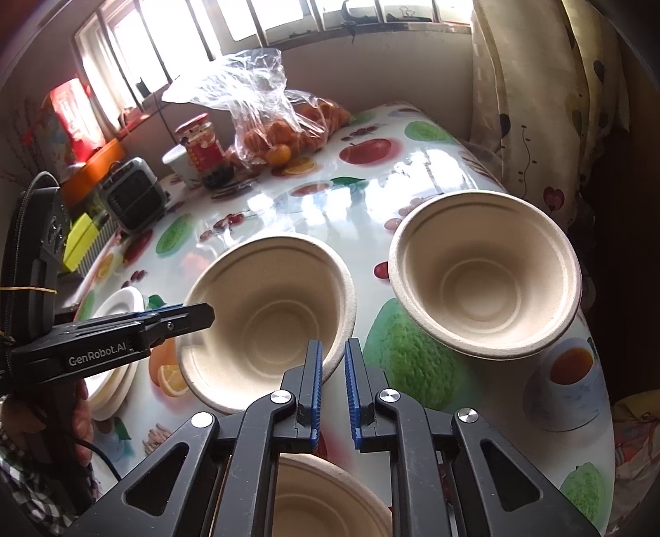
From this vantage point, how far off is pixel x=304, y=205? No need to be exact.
About 12 in
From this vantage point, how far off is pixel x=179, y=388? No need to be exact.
About 7 in
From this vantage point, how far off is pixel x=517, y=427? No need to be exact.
About 4 in
